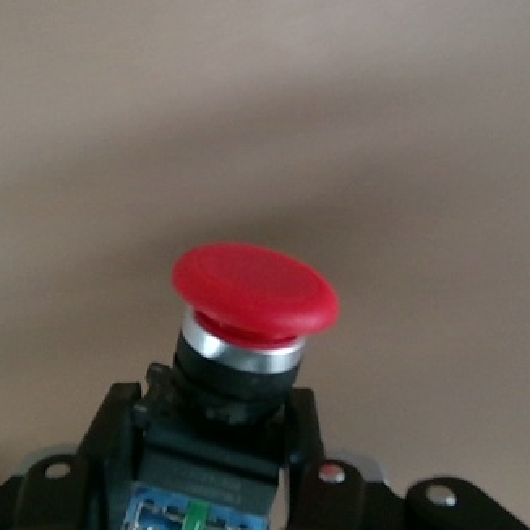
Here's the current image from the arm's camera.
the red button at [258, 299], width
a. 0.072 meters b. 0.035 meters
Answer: b.
